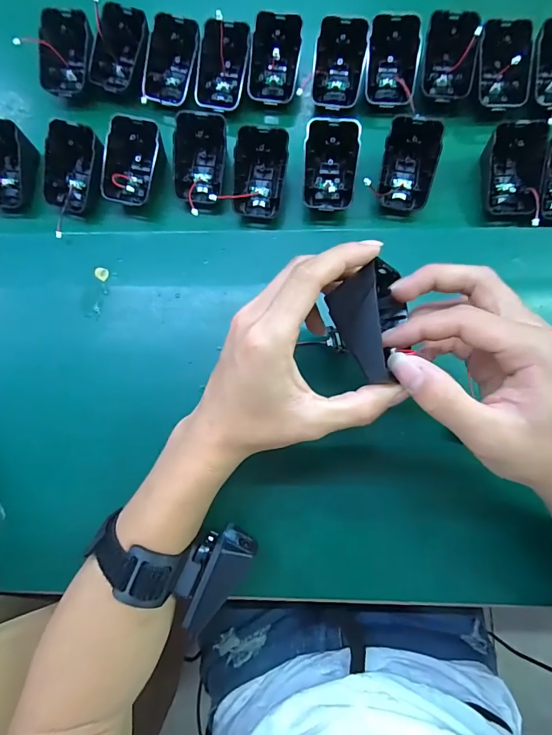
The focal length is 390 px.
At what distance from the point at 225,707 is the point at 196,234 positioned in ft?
1.504

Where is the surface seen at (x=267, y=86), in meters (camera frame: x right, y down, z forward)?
(-0.008, -0.264, 0.361)

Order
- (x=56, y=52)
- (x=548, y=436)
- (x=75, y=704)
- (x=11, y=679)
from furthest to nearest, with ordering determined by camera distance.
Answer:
(x=56, y=52) > (x=11, y=679) > (x=75, y=704) > (x=548, y=436)

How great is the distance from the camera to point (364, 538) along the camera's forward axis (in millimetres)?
312

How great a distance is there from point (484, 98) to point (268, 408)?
1.180 ft

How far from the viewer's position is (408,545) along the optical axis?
300 millimetres

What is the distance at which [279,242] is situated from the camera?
13.32 inches

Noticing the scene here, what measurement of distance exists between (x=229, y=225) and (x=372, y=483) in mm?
264

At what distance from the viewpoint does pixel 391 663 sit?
36.1 centimetres

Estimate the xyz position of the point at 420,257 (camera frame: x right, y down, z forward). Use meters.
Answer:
(0.131, -0.099, 0.347)

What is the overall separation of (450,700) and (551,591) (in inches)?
6.55

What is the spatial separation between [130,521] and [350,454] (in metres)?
0.179

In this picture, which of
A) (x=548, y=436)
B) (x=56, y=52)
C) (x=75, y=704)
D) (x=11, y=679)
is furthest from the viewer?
(x=56, y=52)

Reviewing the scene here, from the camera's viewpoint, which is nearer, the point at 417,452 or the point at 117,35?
the point at 417,452

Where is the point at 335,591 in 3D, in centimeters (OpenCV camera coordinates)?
(4.7, 17.6, 30.3)

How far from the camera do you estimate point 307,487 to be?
1.086 ft

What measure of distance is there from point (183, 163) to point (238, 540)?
12.34 inches

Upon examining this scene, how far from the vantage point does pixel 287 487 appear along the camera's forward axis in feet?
1.085

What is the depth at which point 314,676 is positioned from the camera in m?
0.357

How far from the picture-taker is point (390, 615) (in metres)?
0.393

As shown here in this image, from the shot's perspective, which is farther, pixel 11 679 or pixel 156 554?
pixel 11 679

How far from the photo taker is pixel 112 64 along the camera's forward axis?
366 millimetres

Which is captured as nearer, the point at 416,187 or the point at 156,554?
the point at 156,554
